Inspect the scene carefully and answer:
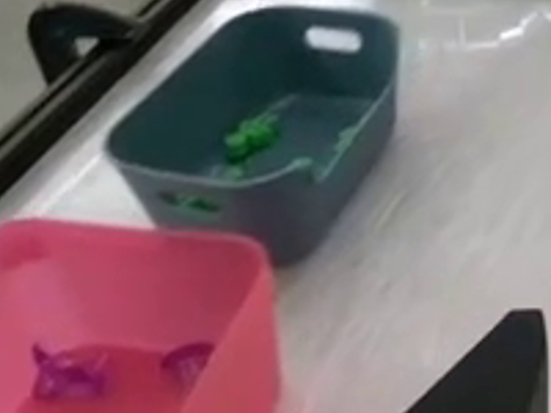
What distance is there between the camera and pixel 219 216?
42.2 centimetres

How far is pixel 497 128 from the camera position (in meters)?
0.492

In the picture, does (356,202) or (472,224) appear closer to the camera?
(472,224)

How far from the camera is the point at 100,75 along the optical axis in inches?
23.71

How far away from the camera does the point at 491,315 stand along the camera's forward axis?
15.28 inches

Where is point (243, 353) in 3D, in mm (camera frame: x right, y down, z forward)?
(-10, 54, 341)

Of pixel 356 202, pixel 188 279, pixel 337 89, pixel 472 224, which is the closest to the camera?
pixel 188 279

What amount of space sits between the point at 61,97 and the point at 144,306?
0.729 feet

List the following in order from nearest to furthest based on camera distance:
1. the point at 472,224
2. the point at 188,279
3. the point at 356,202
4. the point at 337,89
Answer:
the point at 188,279, the point at 472,224, the point at 356,202, the point at 337,89

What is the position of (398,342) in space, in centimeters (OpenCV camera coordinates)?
(5.3, 6.0, 39.1)

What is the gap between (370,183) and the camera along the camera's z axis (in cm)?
47.8

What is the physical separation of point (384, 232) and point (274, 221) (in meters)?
0.059

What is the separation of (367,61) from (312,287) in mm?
148

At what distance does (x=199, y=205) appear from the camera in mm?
422

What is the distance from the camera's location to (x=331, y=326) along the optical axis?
40.8 centimetres

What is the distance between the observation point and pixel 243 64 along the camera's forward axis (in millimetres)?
525

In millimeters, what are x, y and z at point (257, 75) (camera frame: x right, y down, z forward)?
(-8, -75, 534)

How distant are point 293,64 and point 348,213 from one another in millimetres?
116

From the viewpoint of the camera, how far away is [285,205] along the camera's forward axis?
41.5cm

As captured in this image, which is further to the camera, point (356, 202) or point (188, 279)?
point (356, 202)

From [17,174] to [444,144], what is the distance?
239mm

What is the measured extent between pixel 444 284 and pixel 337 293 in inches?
1.96
